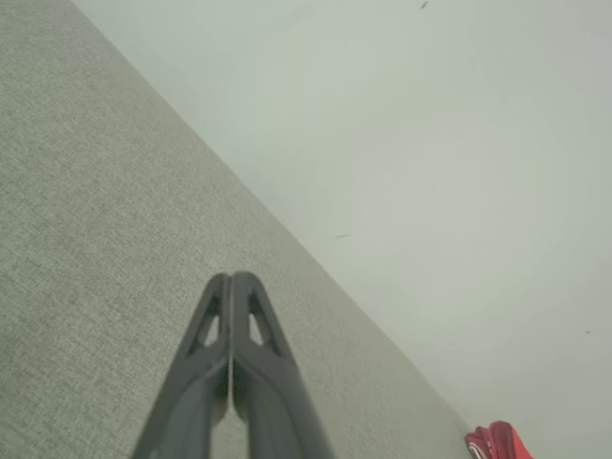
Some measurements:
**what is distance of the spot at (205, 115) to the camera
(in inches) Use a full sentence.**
The range from the camera to the spot at (205, 115) is 23.4 inches.

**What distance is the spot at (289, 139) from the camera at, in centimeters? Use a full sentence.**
The distance between the lens and the spot at (289, 139) is 61.9 centimeters.

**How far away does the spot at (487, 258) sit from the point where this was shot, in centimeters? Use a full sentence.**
In camera coordinates, the spot at (487, 258) has a depth of 72.0 centimeters.

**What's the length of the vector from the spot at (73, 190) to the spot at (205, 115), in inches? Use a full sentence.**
Taking depth into account, the spot at (73, 190) and the spot at (205, 115) are 15.5 inches apart.

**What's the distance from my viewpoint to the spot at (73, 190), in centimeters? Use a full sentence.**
The distance from the camera to the spot at (73, 190) is 22.2 centimeters.

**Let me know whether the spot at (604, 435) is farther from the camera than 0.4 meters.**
yes

